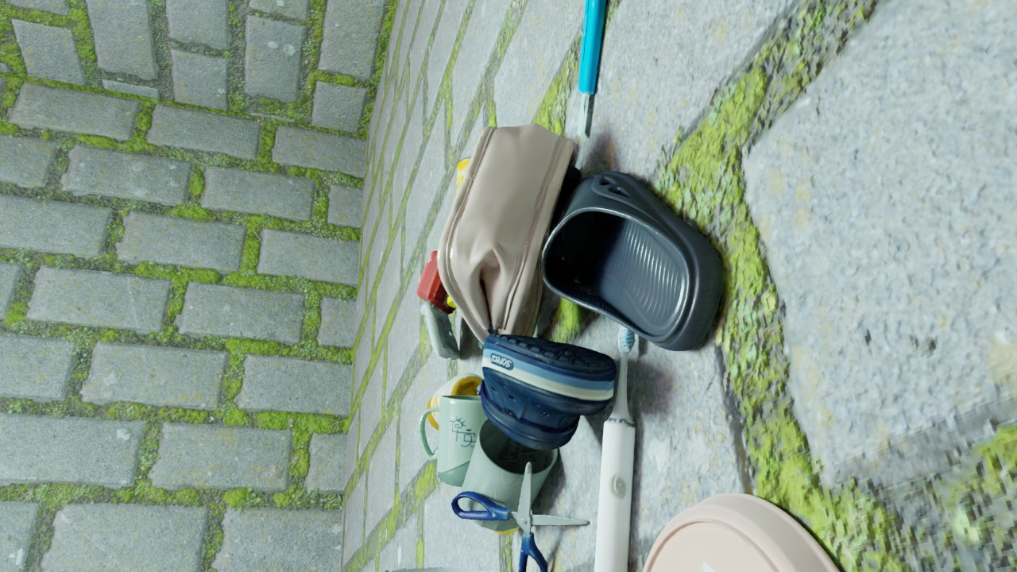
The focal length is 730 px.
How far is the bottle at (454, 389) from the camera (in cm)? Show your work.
Opposite edges: (427, 420), (480, 376)
Real size parallel to the image plane ~ 9.9 cm
Apparent size = sqrt((480 - 427)**2 + (420 - 376)**2) = 69 px
Depth = focal length * real size / apparent size = 730 * 9.9 / 69 = 104.7 cm
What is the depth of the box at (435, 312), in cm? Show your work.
Opposite edges: (426, 262), (458, 358)
Real size parallel to the image plane ~ 15.4 cm
Apparent size = sqrt((458 - 426)**2 + (358 - 262)**2) = 101 px
Depth = focal length * real size / apparent size = 730 * 15.4 / 101 = 111.3 cm
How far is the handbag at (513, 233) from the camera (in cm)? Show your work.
Opposite edges: (527, 124), (480, 342)
Real size parallel to the image plane ~ 22.9 cm
Apparent size = sqrt((527 - 480)**2 + (342 - 124)**2) = 223 px
Depth = focal length * real size / apparent size = 730 * 22.9 / 223 = 75.0 cm
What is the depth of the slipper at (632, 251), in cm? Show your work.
Opposite edges: (559, 218), (720, 300)
Real size parallel to the image plane ~ 15.0 cm
Apparent size = sqrt((720 - 559)**2 + (300 - 218)**2) = 181 px
Depth = focal length * real size / apparent size = 730 * 15.0 / 181 = 60.5 cm
